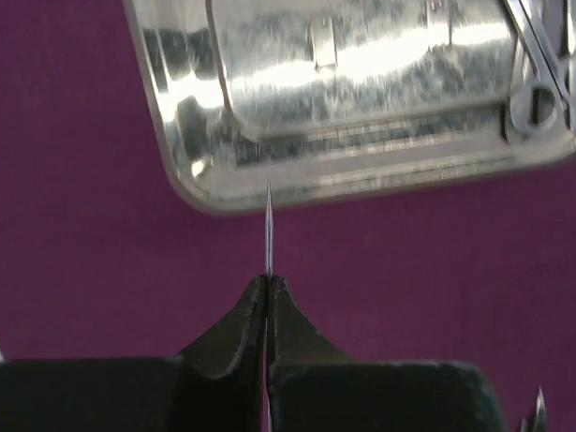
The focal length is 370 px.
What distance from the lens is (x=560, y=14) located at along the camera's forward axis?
183mm

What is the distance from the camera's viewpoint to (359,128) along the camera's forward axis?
0.200 meters

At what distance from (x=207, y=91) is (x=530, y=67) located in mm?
172

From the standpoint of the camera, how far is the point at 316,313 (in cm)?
23.6

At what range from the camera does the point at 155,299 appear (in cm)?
23.2

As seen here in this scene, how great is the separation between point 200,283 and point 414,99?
0.165 metres

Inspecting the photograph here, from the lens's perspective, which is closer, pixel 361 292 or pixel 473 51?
pixel 473 51

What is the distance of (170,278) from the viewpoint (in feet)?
0.745

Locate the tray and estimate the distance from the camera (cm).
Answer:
[379,169], 20.6 cm

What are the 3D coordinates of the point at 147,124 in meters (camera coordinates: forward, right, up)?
(0.199, -0.076, 0.050)

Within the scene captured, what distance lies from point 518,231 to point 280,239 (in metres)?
0.145

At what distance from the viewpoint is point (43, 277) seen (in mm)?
227

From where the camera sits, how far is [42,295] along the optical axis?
230 mm

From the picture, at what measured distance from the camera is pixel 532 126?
0.200m

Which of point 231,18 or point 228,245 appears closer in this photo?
point 231,18

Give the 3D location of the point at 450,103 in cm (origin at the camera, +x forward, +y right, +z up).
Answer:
(19.7, 8.8, 6.1)

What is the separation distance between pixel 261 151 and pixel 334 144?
0.041 metres

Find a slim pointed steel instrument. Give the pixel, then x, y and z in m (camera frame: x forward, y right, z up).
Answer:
[269, 230], at (0.215, -0.011, -0.009)

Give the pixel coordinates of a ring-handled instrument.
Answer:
[534, 103]
